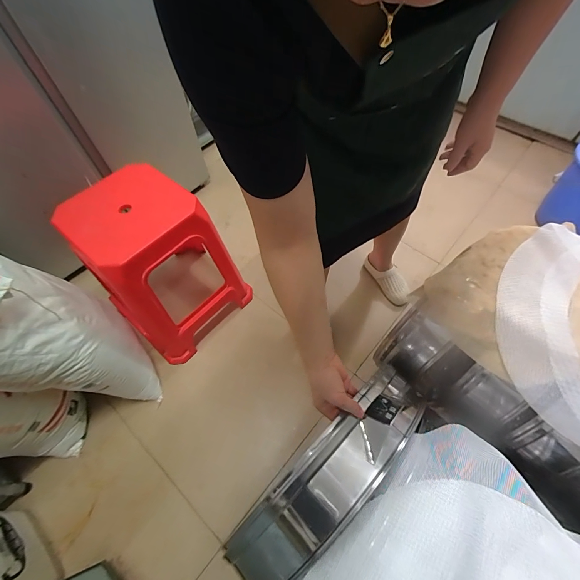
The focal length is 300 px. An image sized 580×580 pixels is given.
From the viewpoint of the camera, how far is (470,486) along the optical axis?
0.44 metres

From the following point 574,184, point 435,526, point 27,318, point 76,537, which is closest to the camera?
point 435,526

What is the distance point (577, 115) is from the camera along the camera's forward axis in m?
1.41

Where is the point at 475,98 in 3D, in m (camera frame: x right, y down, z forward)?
(0.290, -0.301, 0.473)

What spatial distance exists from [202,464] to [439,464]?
705mm

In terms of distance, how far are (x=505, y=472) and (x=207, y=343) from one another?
2.935ft

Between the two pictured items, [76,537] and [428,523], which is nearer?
[428,523]

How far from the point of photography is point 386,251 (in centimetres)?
105.8

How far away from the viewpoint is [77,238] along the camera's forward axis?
70.3 centimetres

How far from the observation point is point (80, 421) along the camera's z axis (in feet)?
3.00

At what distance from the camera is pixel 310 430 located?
936 mm

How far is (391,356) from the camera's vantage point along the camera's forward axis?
0.75 m

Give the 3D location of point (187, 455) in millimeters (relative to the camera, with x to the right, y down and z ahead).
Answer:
(-311, 503, 918)

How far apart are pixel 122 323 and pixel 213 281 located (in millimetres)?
426

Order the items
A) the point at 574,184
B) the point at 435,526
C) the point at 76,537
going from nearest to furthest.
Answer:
the point at 435,526 → the point at 76,537 → the point at 574,184

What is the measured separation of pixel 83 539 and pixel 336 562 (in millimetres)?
794

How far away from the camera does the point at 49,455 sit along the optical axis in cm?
88.4

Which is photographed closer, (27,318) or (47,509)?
(27,318)

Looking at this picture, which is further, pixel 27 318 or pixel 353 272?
pixel 353 272

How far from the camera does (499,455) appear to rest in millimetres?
489

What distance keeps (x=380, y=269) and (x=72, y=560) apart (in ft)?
4.05

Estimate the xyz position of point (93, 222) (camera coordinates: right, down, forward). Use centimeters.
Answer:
(-48.9, -16.7, 75.1)

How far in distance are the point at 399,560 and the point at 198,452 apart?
2.297ft
